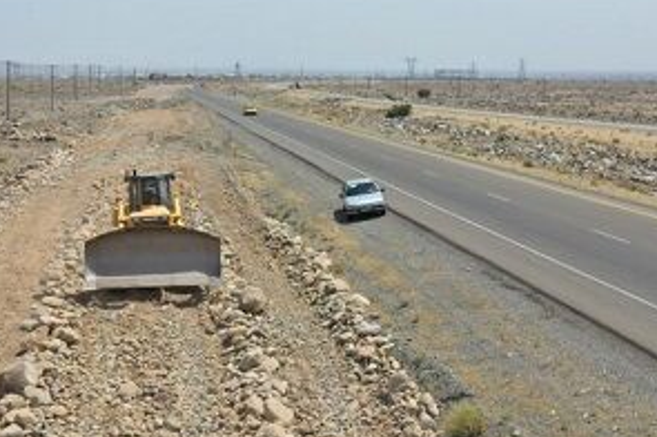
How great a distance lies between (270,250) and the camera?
30338mm

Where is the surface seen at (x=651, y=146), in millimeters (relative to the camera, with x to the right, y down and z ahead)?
(21253, -4790, 70243)

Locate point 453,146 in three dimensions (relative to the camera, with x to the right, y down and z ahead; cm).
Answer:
(827, -482, 7046)

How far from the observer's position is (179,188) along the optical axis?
40297 millimetres

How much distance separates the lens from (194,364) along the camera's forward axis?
18070mm

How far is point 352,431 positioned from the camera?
15.6 metres

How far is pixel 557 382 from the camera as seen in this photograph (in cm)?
1685

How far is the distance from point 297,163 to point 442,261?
28945 mm

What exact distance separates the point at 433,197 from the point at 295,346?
23423mm

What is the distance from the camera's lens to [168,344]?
19.1 meters

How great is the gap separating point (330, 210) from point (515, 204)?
7135 millimetres

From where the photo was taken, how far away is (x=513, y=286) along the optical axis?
24.3 metres

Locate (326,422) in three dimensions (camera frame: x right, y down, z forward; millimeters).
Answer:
(-38, 2995, 15801)

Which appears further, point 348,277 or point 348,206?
point 348,206

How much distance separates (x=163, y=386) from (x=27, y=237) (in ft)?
46.7

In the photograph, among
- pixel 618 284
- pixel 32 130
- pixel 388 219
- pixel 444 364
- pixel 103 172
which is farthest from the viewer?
pixel 32 130

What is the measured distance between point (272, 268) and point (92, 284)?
6.58 meters

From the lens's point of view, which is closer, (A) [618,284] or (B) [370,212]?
(A) [618,284]

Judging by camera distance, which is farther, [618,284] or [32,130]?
[32,130]

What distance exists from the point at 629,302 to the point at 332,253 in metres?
9.41

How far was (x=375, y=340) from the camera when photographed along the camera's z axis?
1996cm

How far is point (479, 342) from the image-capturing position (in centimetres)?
1947

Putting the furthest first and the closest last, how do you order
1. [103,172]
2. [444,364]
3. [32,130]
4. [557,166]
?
[32,130], [557,166], [103,172], [444,364]
